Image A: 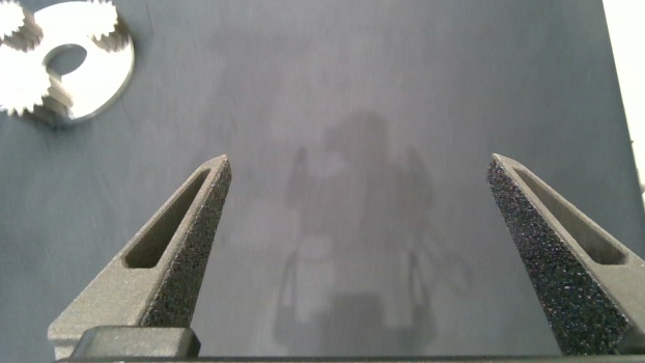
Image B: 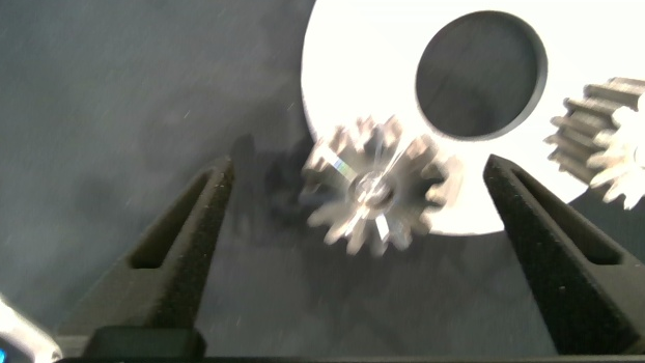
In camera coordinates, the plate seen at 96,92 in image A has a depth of three hundred forty-two millimetres.
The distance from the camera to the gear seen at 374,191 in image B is one hundred thirteen millimetres.
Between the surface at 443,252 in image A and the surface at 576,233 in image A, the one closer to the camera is the surface at 576,233 in image A.
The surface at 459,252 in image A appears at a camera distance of two hundred eighty-two millimetres.
